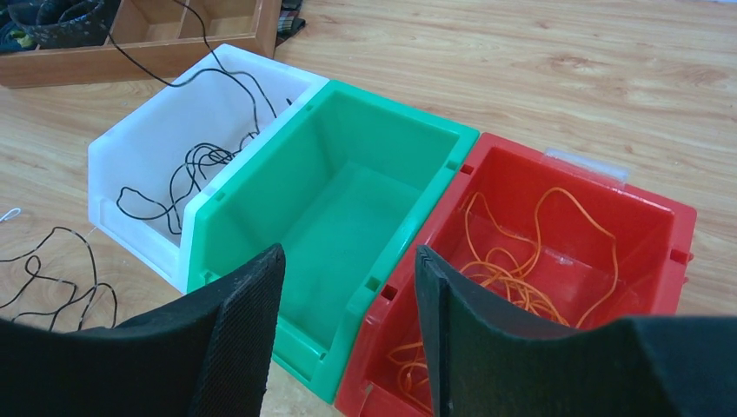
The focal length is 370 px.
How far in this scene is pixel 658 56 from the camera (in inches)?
14.76

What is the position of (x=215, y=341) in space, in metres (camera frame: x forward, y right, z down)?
(0.080, -0.032, 0.029)

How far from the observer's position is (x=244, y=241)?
0.847ft

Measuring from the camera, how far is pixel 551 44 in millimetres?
404

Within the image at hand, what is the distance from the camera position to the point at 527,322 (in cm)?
7.4

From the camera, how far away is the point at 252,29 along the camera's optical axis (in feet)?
1.29

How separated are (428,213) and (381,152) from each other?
0.10 meters

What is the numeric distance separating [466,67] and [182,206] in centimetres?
31.5

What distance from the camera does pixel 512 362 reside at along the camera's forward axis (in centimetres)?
5.3

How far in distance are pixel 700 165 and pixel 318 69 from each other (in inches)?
14.46

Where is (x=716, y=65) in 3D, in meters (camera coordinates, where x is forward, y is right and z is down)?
(0.359, 0.340, -0.136)

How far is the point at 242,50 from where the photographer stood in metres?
0.32

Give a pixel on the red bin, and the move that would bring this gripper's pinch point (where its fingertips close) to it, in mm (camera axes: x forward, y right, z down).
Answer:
(660,252), offset (38, 156, 4)

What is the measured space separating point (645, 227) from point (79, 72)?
1.878 ft

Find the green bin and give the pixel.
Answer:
(348, 200)

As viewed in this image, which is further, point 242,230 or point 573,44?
point 573,44

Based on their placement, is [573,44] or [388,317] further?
[573,44]

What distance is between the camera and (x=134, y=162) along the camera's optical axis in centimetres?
29.5

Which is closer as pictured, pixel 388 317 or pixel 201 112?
pixel 388 317
